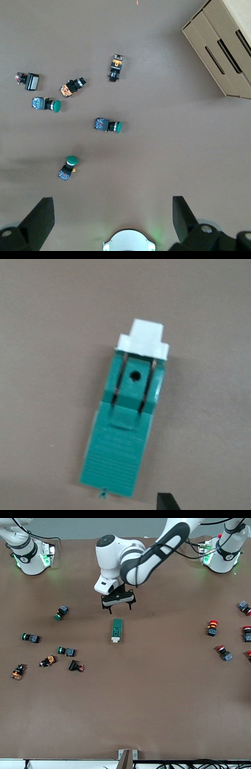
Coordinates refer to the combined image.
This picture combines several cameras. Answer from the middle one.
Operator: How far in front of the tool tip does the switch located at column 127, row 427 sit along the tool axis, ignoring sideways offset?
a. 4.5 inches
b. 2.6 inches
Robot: b. 2.6 inches
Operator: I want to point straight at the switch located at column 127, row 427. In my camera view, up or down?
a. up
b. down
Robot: a. up
